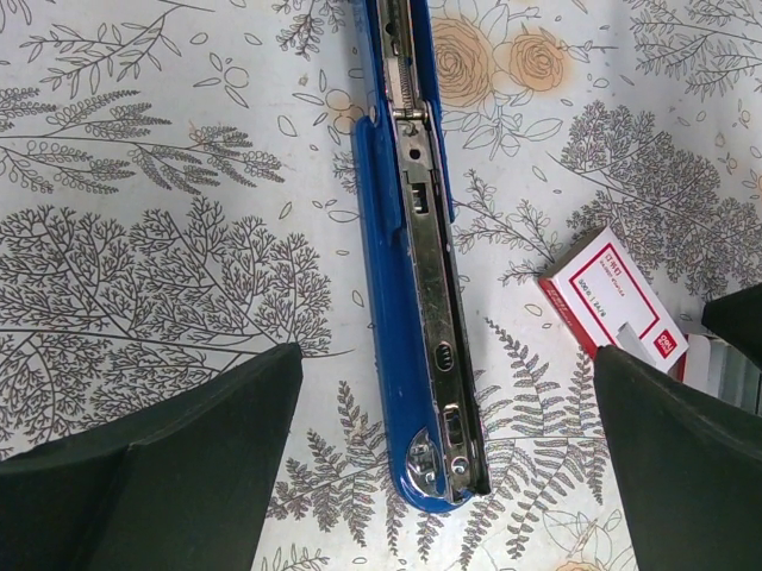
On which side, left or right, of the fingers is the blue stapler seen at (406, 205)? Left.
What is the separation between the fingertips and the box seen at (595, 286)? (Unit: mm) About 92 mm.
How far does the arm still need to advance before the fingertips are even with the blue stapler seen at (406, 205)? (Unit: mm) About 53 mm.
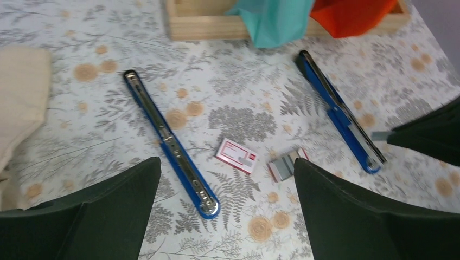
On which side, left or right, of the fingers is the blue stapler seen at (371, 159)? Right.
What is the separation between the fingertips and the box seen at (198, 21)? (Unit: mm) About 369 mm.
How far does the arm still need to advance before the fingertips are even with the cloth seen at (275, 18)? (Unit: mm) About 334 mm.
